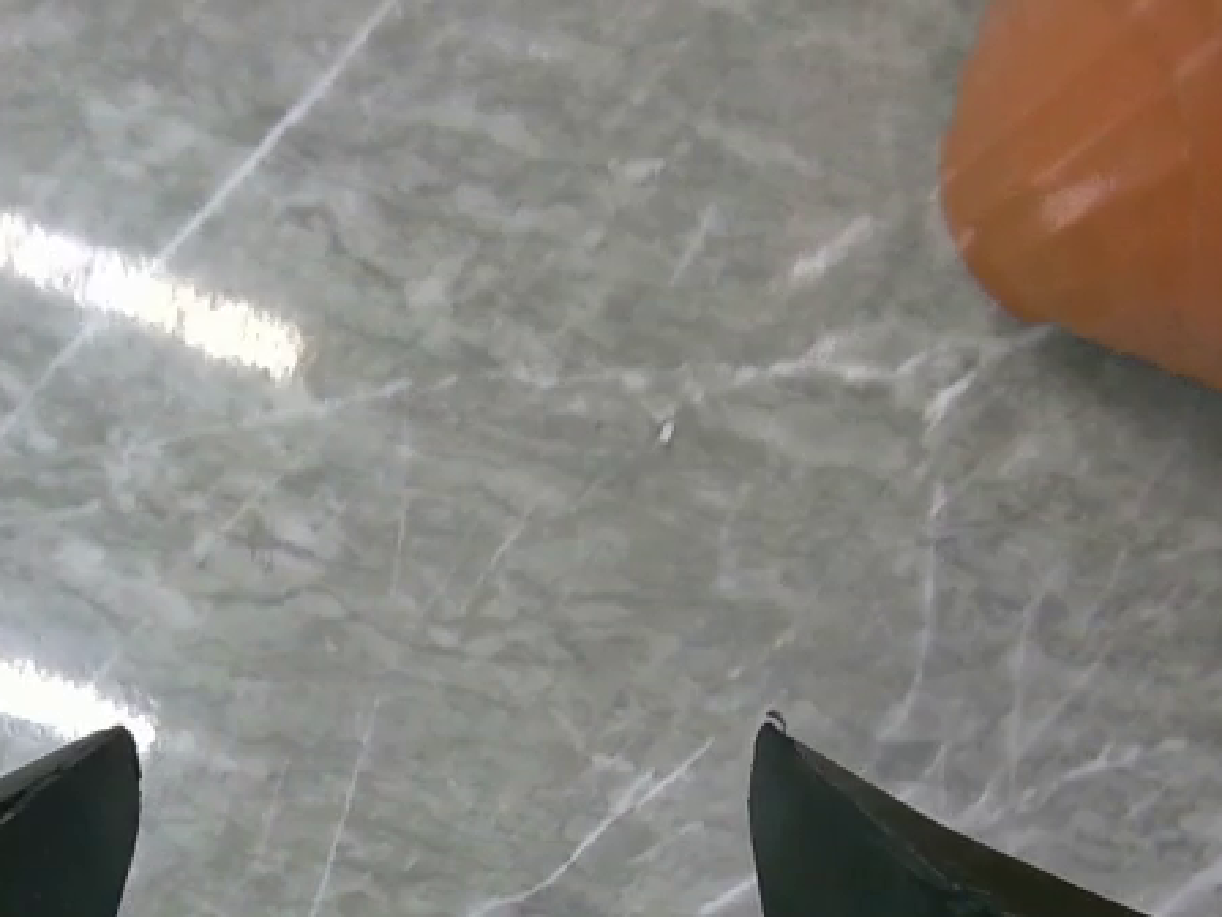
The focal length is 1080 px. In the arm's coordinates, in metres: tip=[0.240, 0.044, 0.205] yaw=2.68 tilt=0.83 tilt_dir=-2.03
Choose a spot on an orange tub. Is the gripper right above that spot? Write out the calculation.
Orange tub: pixel (1138, 143)
Where the gripper would land: (468, 654)
Offset right in the picture ~ 0.146 m
Offset up in the picture ~ 0.119 m
Picture right, in the arm's axes = (cos(yaw), sin(yaw)) = (cos(2.68), sin(2.68)) = (-0.895, 0.445)
Picture up, in the arm's axes = (-sin(yaw), cos(yaw)) = (-0.445, -0.895)
Move = offset right * picture right + offset up * picture up = 0.146 * (-0.895, 0.445) + 0.119 * (-0.445, -0.895) = (-0.184, -0.042) m
New position = tip + move = (0.240, 0.044) + (-0.184, -0.042) = (0.056, 0.002) m
Distance to move = sqrt((-0.184)**2 + (-0.042)**2) = 0.189 m
Lined up (within 0.02 m)? 0.189 >= 0.02, so no
